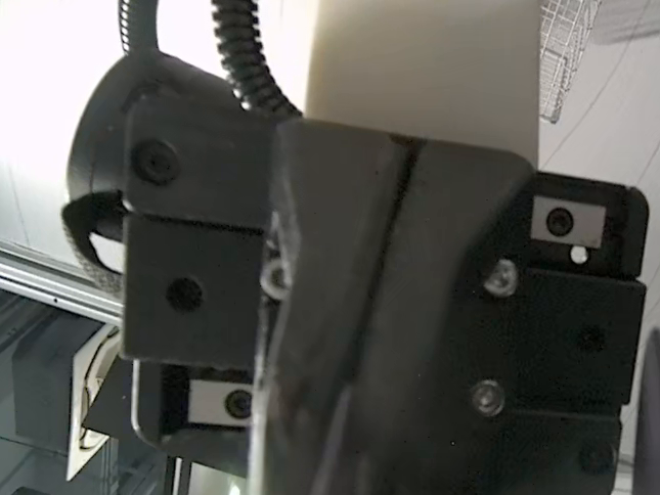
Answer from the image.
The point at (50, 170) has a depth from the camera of 795 millimeters.
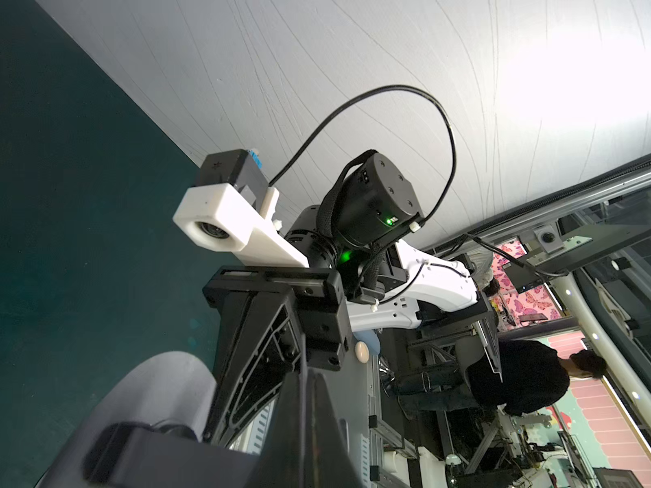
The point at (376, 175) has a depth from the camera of 211 millimeters.
